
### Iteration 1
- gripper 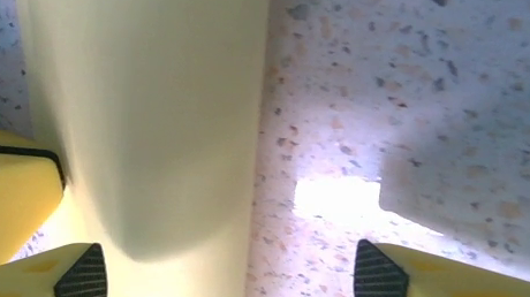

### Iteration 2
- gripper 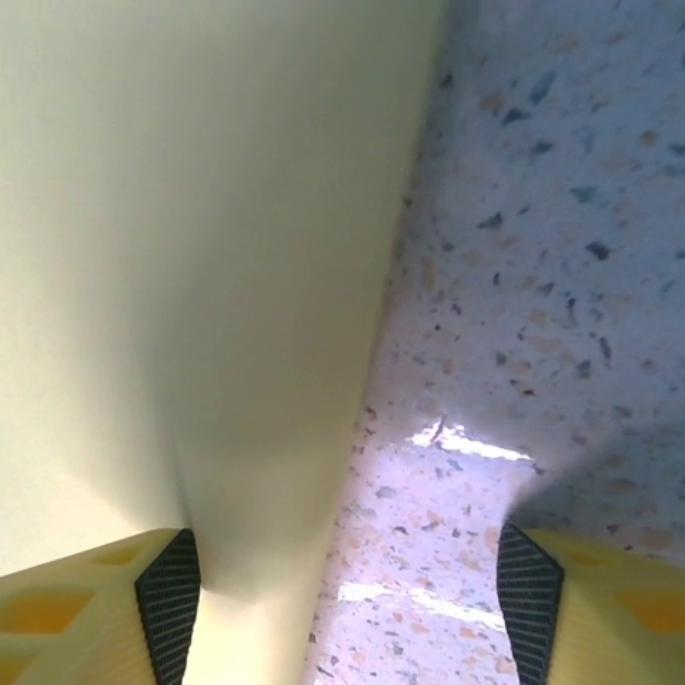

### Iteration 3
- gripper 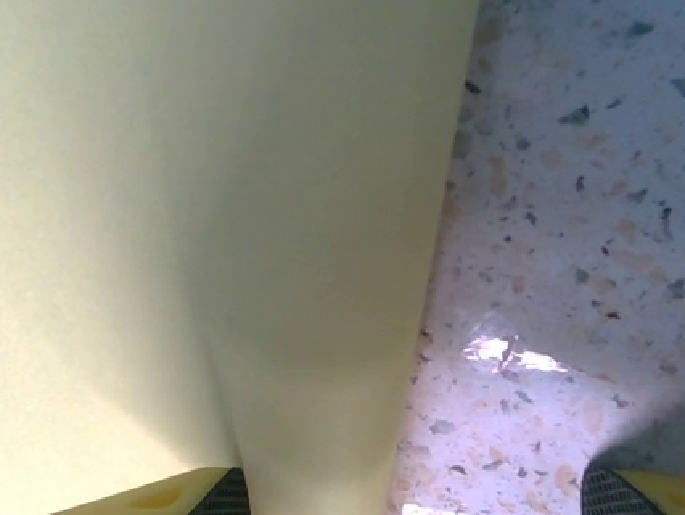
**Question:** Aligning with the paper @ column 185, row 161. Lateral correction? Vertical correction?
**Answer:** Left: 3.2 cm / up: 4.7 cm.

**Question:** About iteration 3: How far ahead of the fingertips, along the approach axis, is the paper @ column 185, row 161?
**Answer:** Around 1.5 cm.

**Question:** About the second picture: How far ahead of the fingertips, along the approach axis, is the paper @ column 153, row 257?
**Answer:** Around 2.0 cm.

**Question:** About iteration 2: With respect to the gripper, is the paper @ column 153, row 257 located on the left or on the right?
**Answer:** Left.

